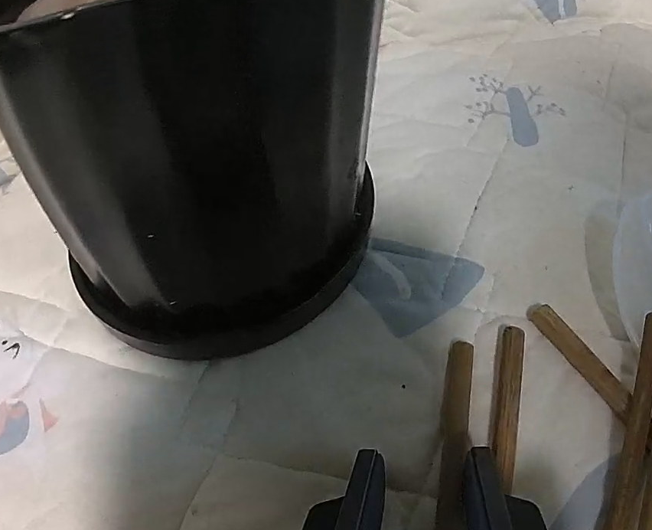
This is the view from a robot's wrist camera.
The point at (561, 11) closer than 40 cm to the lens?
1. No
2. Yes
2.

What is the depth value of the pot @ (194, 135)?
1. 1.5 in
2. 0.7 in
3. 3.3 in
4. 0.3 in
3.

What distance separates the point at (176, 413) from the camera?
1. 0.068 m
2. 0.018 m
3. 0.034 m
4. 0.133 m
4.

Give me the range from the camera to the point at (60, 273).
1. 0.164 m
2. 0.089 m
1.

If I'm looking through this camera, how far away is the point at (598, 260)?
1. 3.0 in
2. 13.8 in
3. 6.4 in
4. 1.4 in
3.

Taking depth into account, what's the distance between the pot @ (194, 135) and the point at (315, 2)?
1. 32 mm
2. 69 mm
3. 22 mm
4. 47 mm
1.

